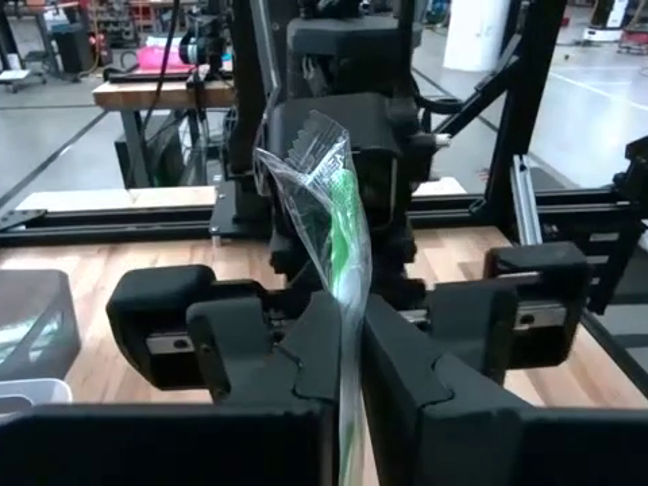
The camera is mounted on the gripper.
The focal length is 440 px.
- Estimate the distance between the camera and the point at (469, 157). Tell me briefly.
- Approximately 295.5 centimeters.
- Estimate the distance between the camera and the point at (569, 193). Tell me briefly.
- Approximately 68.3 centimeters.
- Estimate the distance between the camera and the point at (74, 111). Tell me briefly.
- Approximately 445.3 centimeters.
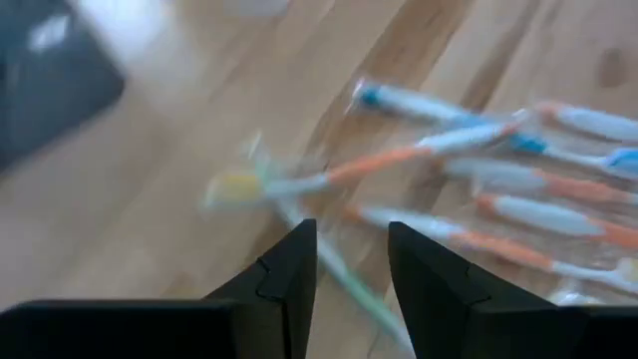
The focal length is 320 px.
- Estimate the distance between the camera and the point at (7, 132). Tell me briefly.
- Approximately 19.0 centimeters.
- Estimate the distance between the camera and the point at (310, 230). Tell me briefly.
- Approximately 9.6 centimeters.
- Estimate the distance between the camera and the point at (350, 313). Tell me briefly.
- Approximately 17.1 centimeters.
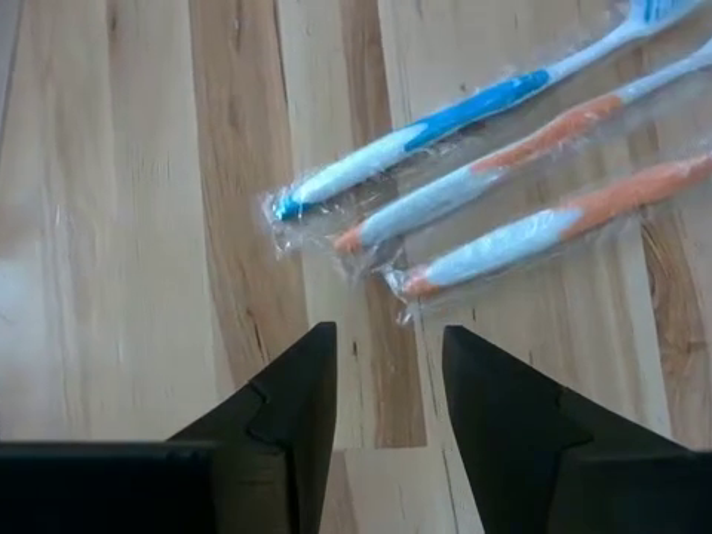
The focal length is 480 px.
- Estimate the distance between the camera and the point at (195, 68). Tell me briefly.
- Approximately 22.0 centimeters.
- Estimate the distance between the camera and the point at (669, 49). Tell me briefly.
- Approximately 18.2 centimeters.
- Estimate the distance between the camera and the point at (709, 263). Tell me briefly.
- Approximately 17.4 centimeters.
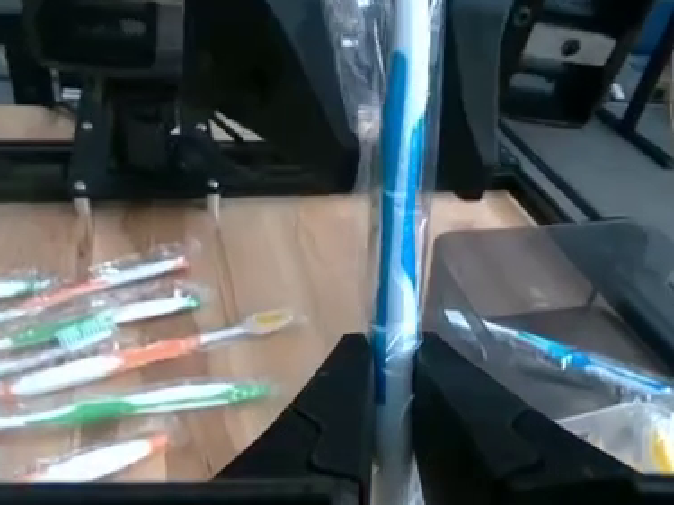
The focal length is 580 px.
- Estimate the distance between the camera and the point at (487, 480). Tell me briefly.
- Approximately 6.0 centimeters.
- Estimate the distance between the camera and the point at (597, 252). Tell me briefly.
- Approximately 47.3 centimeters.
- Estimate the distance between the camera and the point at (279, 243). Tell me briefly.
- Approximately 48.5 centimeters.
